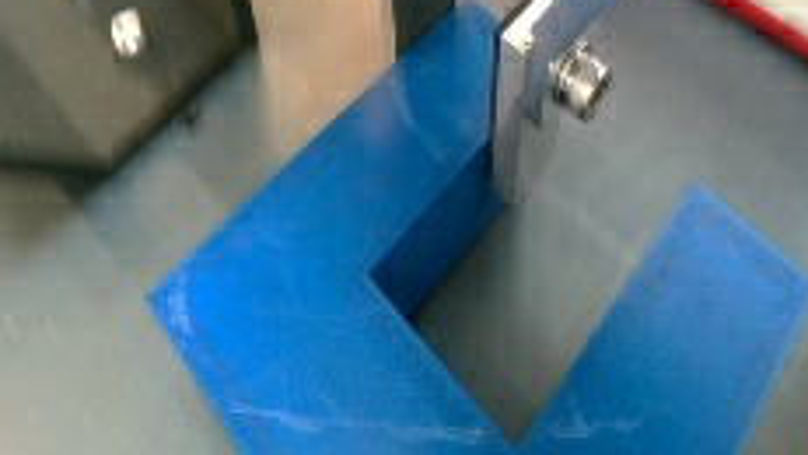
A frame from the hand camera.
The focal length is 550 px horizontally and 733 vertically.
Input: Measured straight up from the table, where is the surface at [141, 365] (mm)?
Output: Its height is 0 mm.
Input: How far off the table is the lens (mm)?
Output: The camera is at 136 mm.
